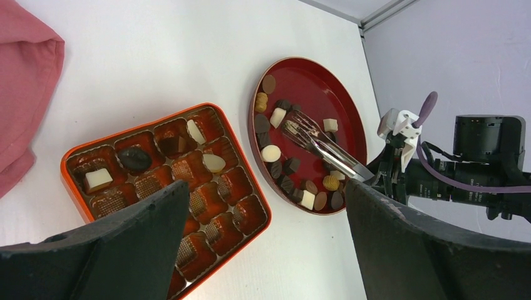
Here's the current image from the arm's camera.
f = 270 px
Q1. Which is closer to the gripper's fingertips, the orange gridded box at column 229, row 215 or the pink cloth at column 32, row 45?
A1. orange gridded box

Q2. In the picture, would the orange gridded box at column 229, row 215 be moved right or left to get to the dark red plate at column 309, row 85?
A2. right

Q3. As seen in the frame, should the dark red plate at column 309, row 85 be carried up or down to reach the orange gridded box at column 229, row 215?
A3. down

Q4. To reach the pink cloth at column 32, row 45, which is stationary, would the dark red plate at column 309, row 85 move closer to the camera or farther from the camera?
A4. closer

